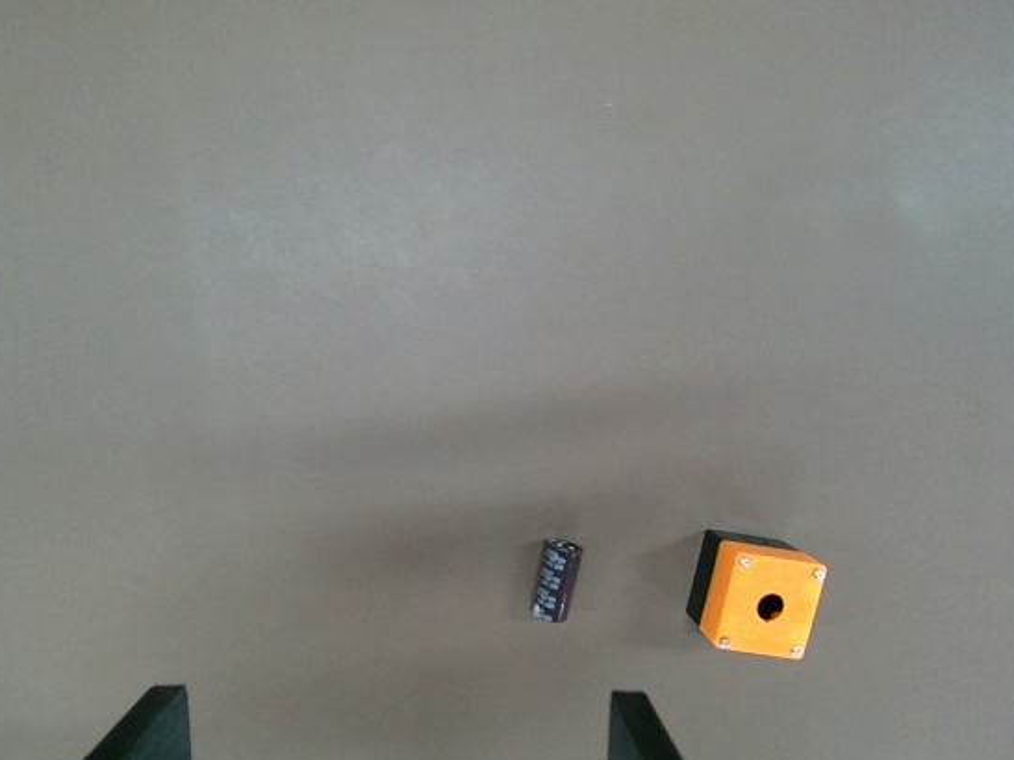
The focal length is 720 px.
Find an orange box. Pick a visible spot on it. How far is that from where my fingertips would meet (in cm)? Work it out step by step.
Where the fingertips would meet: at (405, 708), depth ≈ 16.4 cm
Orange box: at (755, 584), depth ≈ 53.7 cm
Forward = object depth - fingertip depth = 53.7 - 16.4 = 37.3 cm
Right of the fingertips ≈ 23.8 cm
Down from the fingertips ≈ 4.3 cm
Total distance = √(forward² + right² + down²) = √(37.3² + 23.8² + 4.3²) = 44.5 cm
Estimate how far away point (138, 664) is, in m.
0.594
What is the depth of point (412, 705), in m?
0.611
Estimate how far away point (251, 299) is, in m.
0.545
